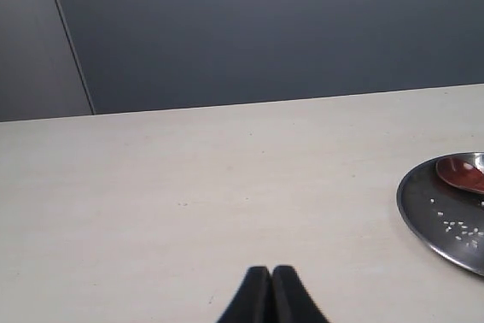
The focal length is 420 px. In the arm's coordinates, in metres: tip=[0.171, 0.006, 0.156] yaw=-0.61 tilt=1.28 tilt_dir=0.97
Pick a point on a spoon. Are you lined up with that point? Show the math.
Spoon: pixel (481, 184)
Where the gripper would land, going straight down: below the picture
Gap right in the picture ≈ 0.223 m
Gap up in the picture ≈ 0.285 m
Picture right, in the arm's axes = (cos(yaw), sin(yaw)) = (cos(-0.61), sin(-0.61)) = (0.820, -0.573)
Picture up, in the arm's axes = (-sin(yaw), cos(yaw)) = (0.573, 0.820)
Move = gap right × picture right + gap up × picture up = 0.223 × (0.820, -0.573) + 0.285 × (0.573, 0.820) = (0.346, 0.106) m
Goal = tip + move = (0.171, 0.006) + (0.346, 0.106) = (0.517, 0.112) m
Length of the move = √(0.346² + 0.106²) = 0.362 m
Lined up (within 0.02 m)? 0.362 ≥ 0.02, so no
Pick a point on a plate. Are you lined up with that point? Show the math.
Plate: pixel (420, 214)
Where the gripper would land, going straight down: below the picture
Gap right in the picture ≈ 0.149 m
Gap up in the picture ≈ 0.246 m
Picture right, in the arm's axes = (cos(yaw), sin(yaw)) = (cos(-0.61), sin(-0.61)) = (0.820, -0.573)
Picture up, in the arm's axes = (-sin(yaw), cos(yaw)) = (0.573, 0.820)
Move = gap right × picture right + gap up × picture up = 0.149 × (0.820, -0.573) + 0.246 × (0.573, 0.820) = (0.263, 0.116) m
Goal = tip + move = (0.171, 0.006) + (0.263, 0.116) = (0.434, 0.122) m
Length of the move = √(0.263² + 0.116²) = 0.287 m
Lined up (within 0.02 m)? 0.287 ≥ 0.02, so no
